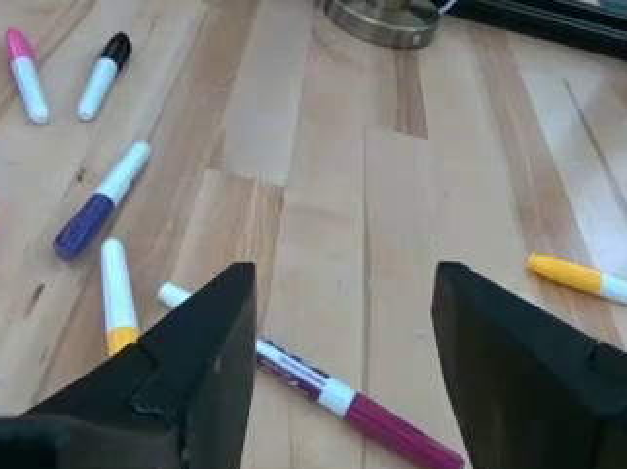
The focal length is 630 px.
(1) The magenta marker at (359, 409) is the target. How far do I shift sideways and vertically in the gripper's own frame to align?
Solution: 0.6 in right, then 4.1 in down
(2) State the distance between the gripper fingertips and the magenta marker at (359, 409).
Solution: 5.7 in
